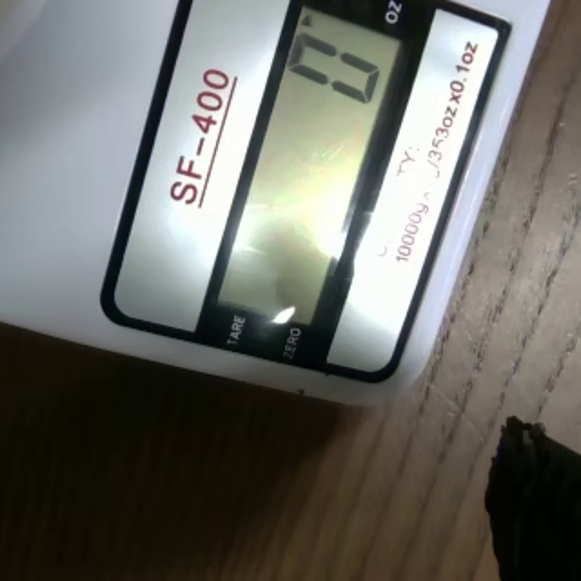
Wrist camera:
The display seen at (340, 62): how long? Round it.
2 in.
